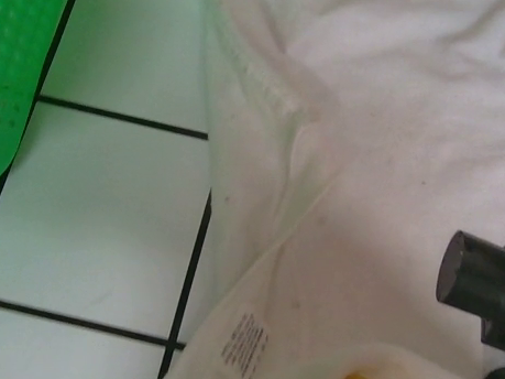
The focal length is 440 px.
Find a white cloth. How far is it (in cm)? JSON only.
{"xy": [397, 107], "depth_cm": 22.4}
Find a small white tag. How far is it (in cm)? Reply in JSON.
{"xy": [245, 346], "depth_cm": 19.2}
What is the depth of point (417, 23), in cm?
23.4
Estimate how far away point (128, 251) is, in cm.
20.3
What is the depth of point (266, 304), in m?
0.200
